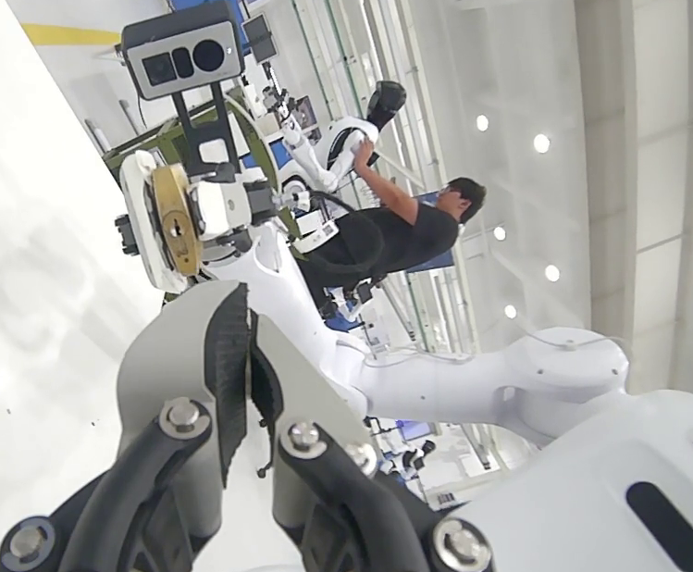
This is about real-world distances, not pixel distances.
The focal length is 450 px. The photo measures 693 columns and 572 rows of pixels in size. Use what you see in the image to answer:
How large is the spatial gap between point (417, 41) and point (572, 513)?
5.744m

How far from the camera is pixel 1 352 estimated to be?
0.923ft

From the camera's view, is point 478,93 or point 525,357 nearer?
point 525,357

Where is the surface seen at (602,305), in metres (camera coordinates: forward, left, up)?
(5.281, -2.731, -0.226)

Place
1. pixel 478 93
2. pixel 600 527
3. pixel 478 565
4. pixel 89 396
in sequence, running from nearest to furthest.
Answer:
pixel 478 565 → pixel 600 527 → pixel 89 396 → pixel 478 93

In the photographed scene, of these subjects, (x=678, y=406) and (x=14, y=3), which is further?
(x=14, y=3)

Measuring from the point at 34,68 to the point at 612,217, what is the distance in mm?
5052

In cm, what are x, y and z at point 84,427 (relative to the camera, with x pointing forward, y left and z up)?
(34.5, 22.7, -12.3)

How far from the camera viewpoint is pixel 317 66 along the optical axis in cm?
556.6

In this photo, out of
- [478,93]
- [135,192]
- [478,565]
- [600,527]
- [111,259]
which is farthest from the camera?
[478,93]

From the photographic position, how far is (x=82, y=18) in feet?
8.445

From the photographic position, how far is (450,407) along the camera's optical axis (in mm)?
545

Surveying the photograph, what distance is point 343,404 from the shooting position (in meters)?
0.098

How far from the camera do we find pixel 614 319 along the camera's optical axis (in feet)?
17.139

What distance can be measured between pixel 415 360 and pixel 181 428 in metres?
0.493

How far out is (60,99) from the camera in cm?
52.4

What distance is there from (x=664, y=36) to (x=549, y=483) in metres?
4.066

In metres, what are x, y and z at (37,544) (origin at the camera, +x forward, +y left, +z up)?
(0.060, 0.050, -0.042)

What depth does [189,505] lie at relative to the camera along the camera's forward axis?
81mm

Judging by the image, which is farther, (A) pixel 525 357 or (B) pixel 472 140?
(B) pixel 472 140

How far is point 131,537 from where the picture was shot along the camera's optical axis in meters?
0.063

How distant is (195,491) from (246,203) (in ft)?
0.531
